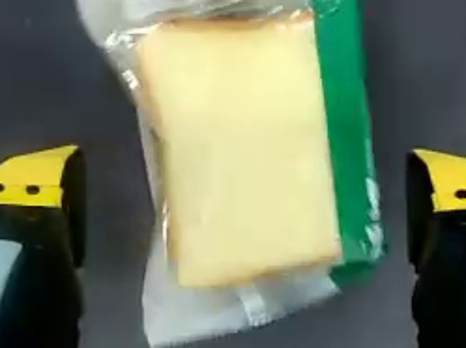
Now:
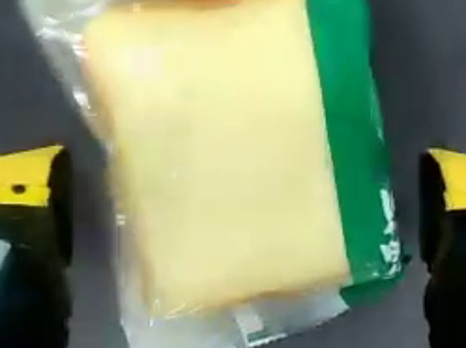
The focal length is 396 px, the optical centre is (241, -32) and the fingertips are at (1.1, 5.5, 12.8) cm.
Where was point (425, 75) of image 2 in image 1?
[406, 92]
